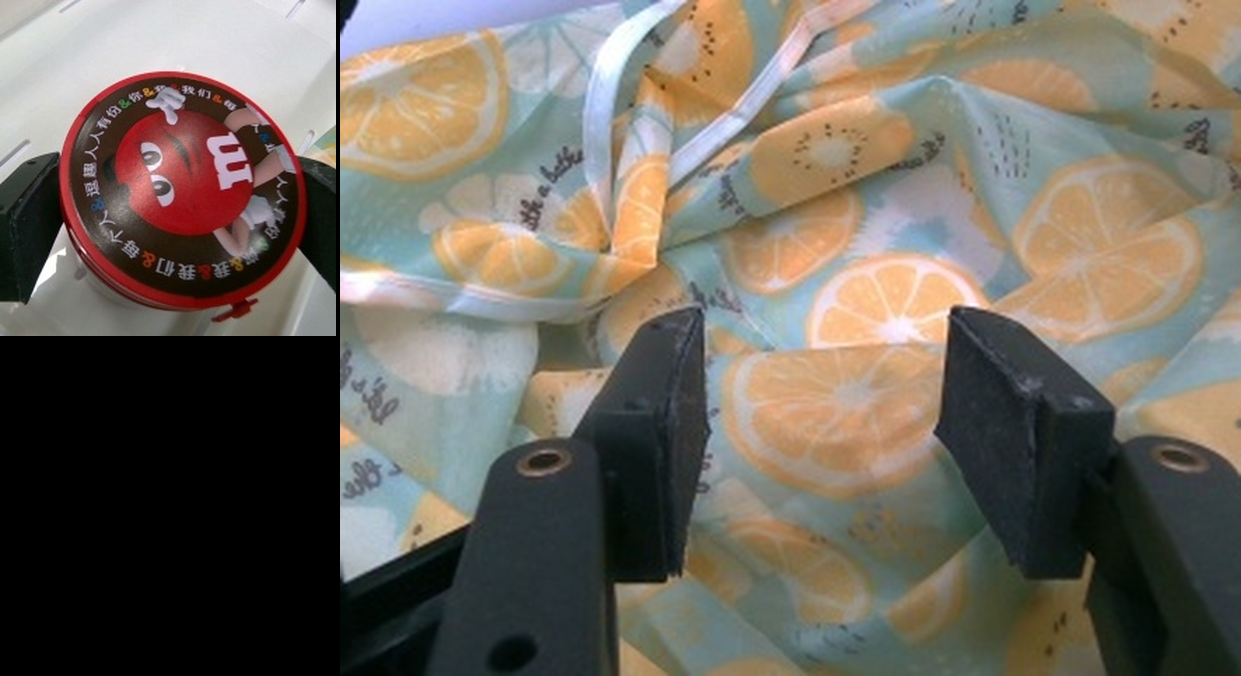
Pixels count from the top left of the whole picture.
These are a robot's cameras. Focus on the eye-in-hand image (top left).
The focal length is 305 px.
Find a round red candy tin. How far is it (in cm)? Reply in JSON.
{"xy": [182, 189], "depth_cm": 7.3}
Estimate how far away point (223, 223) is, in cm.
7.2
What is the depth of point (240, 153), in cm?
7.9
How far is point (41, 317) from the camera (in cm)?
12.6
